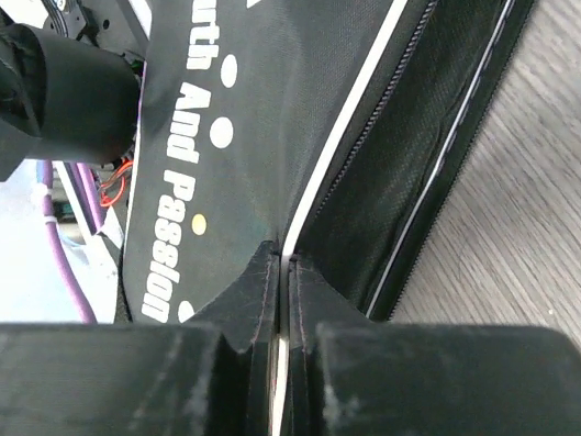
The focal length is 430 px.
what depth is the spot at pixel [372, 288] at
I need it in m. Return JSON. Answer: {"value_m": 0.156}
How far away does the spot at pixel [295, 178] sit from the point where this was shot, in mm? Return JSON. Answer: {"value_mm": 135}
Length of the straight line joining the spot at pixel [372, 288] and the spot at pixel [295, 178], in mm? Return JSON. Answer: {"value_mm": 52}
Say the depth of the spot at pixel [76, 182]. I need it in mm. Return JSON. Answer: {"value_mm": 285}
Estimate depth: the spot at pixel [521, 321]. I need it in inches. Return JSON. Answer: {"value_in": 6.0}
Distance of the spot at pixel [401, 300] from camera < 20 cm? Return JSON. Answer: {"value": true}
